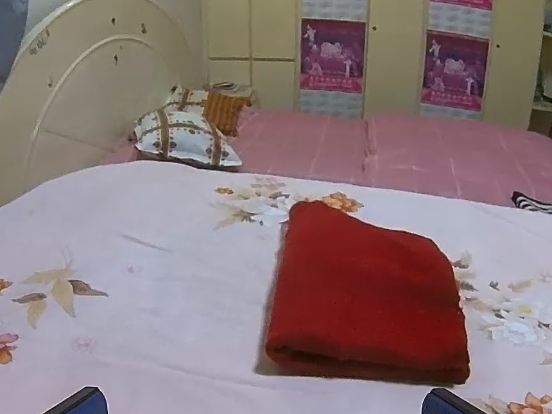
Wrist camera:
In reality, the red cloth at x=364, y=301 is 213 mm wide.
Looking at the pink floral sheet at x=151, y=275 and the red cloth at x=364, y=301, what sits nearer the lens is the red cloth.
